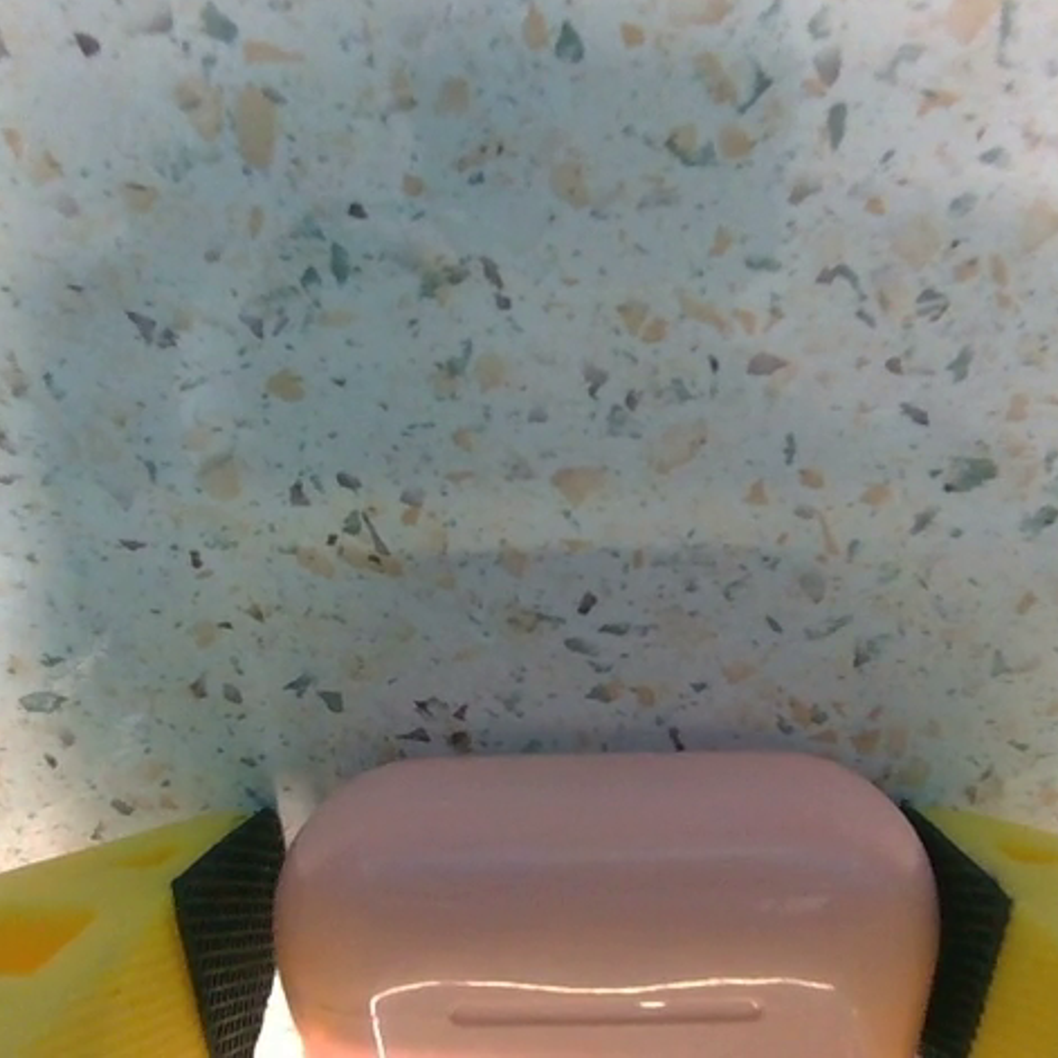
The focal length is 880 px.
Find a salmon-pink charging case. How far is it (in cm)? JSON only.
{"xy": [594, 906], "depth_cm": 7.1}
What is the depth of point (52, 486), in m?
0.078
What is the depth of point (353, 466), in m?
0.076
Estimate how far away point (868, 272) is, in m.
0.069
